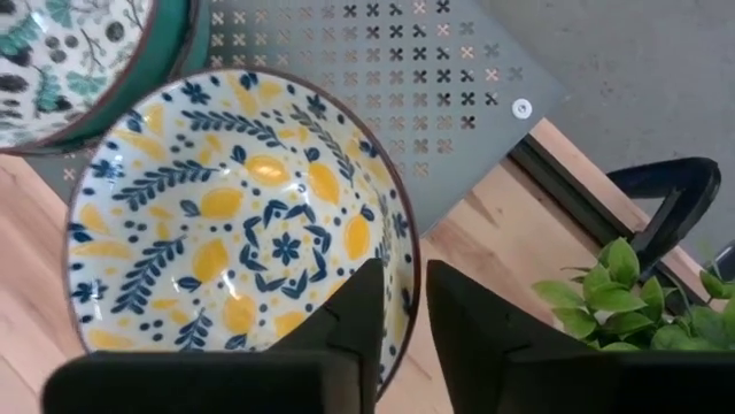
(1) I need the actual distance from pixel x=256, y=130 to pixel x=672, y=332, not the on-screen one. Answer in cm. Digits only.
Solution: 21.6
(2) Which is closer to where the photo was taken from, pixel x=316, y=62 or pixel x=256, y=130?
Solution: pixel x=256, y=130
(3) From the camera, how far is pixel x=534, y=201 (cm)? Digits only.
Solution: 30.2
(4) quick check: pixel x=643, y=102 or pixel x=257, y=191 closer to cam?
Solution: pixel x=257, y=191
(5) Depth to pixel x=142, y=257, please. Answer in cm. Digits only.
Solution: 14.1
